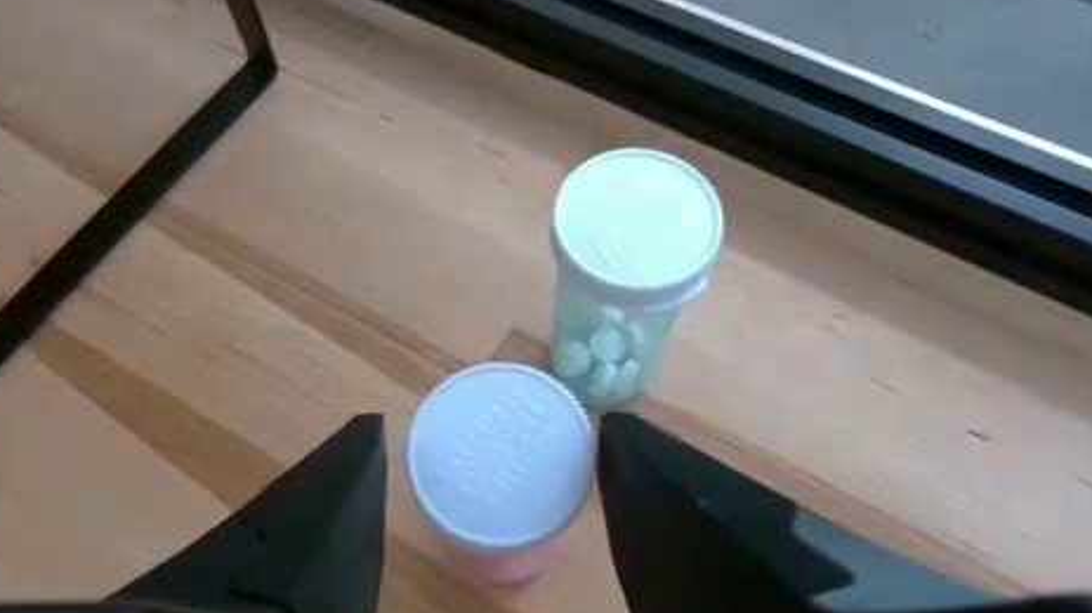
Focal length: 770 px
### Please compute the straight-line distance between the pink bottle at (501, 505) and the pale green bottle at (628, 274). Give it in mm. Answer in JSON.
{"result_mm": 39}

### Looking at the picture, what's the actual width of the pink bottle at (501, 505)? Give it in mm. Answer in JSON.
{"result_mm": 27}

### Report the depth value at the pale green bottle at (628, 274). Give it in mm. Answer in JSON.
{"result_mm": 114}

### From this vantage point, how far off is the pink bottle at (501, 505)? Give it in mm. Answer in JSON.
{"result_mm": 106}

